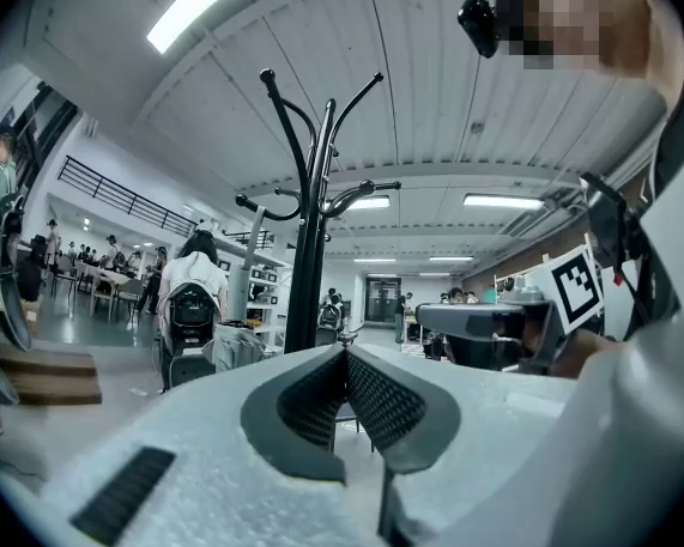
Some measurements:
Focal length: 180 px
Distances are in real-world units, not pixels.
dist the spot at 258,280 to the spot at 253,105: 248 cm
the spot at 258,280 z-depth: 292 cm
relative depth the spot at 253,105 wrt the spot at 300,150: 96 cm
est. distance the spot at 400,265 to the spot at 455,218: 181 cm
distance between the spot at 464,271 and the spot at 264,201: 497 cm
estimated depth of the spot at 400,265: 454 cm
depth to the spot at 264,201: 297 cm
